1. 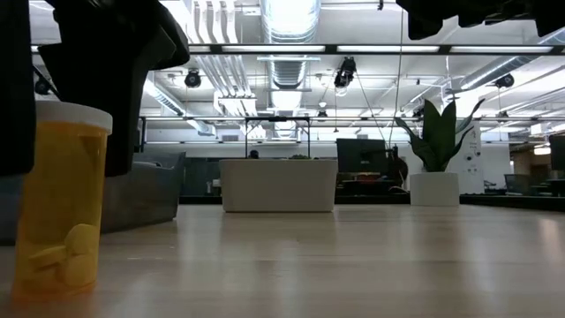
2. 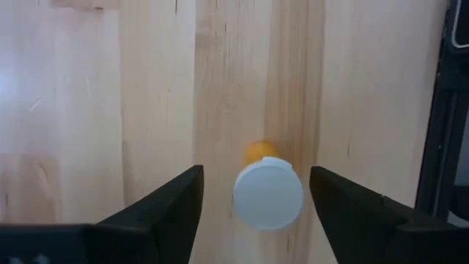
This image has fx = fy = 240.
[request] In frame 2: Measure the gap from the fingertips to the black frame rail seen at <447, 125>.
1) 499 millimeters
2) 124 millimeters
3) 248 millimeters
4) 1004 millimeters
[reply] 2
